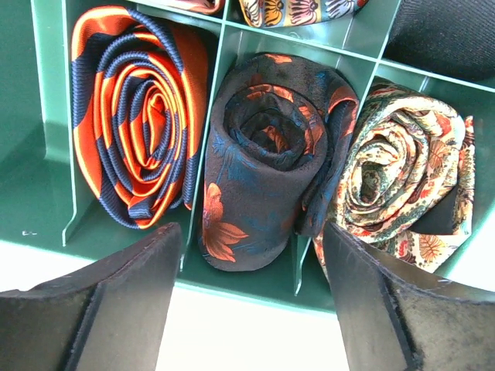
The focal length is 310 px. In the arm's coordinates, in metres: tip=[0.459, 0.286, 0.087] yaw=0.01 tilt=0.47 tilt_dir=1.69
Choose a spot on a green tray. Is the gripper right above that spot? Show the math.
Green tray: pixel (50, 210)
Spot straight below the gripper: (250, 226)
Offset right in the picture ≈ -0.110 m
Offset up in the picture ≈ 0.000 m
Picture right, in the arm's axes = (cos(yaw), sin(yaw)) = (cos(0.01), sin(0.01)) = (1.000, 0.010)
Picture up, in the arm's axes = (-sin(yaw), cos(yaw)) = (-0.010, 1.000)
Move = offset right × picture right + offset up × picture up = -0.110 × (1.000, 0.010) + 0.000 × (-0.010, 1.000) = (-0.110, -0.001) m
Goal = tip + move = (0.459, 0.286) + (-0.110, -0.001) = (0.349, 0.285) m
Length of the move = √((-0.110)² + (-0.001)²) = 0.110 m
Lined up (within 0.02 m)? 0.110 ≥ 0.02, so no
